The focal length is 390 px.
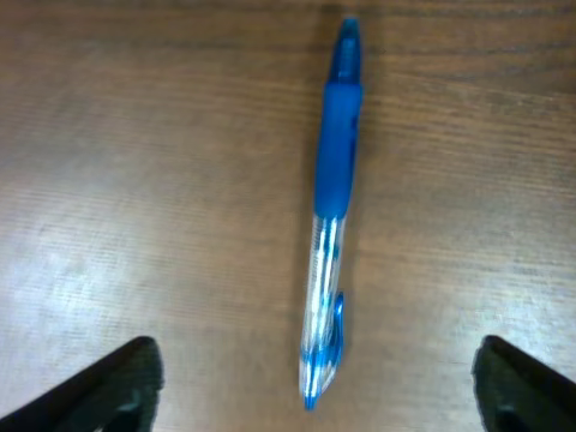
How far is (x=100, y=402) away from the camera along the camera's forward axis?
0.07 metres

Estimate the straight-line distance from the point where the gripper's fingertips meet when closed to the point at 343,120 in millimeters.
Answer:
65

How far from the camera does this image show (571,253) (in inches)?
5.07

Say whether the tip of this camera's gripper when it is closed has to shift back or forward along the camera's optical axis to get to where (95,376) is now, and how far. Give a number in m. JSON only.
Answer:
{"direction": "back", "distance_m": 0.020}

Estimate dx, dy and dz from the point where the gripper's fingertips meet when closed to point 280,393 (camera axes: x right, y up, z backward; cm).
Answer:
(-1.1, -4.4, -7.7)

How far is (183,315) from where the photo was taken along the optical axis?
16.1 centimetres

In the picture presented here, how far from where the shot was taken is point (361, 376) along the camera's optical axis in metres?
0.16

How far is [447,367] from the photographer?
15.5 cm

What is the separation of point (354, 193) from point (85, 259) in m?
0.11

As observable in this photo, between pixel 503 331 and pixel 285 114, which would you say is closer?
pixel 285 114

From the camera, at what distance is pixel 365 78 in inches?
4.59

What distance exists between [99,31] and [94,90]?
0.02 m

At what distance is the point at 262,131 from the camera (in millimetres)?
127

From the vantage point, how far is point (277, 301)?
153mm

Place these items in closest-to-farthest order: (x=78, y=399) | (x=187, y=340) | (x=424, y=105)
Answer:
(x=78, y=399) → (x=424, y=105) → (x=187, y=340)

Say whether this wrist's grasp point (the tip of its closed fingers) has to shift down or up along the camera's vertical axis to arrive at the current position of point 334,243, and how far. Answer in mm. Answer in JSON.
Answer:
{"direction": "up", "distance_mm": 25}

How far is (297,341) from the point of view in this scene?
159 millimetres

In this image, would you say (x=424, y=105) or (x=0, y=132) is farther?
(x=0, y=132)

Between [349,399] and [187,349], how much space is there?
0.240 feet

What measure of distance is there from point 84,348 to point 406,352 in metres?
0.14

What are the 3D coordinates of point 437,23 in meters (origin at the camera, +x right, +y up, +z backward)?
(0.043, 0.055, -0.108)

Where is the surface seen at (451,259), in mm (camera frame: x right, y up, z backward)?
(59, -16, -136)

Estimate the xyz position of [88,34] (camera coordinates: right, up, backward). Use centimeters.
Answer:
(-6.0, 5.5, -12.3)

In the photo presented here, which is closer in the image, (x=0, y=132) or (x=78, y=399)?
(x=78, y=399)

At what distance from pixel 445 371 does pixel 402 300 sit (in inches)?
1.59

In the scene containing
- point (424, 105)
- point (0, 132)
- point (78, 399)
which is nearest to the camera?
point (78, 399)

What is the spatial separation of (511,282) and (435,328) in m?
0.03
